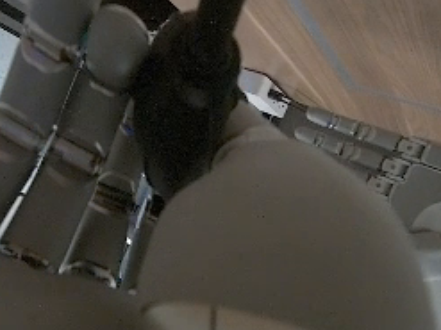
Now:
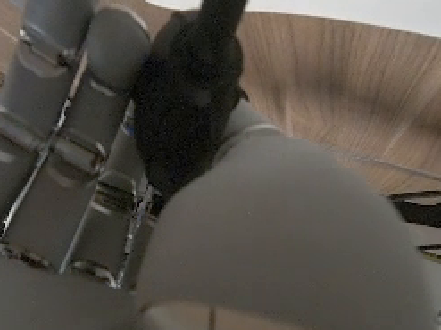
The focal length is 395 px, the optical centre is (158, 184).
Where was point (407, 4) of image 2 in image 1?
out of view
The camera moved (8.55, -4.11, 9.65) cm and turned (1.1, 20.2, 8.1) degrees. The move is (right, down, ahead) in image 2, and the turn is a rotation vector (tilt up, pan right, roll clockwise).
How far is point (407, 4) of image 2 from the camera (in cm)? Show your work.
In image 1: out of view, so can't triangulate
Depth by eye: about 17.6 cm
